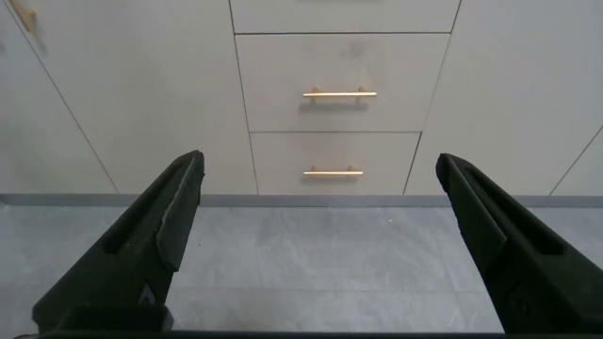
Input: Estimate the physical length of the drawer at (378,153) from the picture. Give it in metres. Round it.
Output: That's around 0.38 m.
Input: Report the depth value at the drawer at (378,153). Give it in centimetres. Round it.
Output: I'd estimate 74 cm.
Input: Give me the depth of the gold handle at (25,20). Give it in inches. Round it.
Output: Around 21 in.
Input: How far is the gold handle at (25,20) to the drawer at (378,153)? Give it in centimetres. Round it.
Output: approx 73 cm
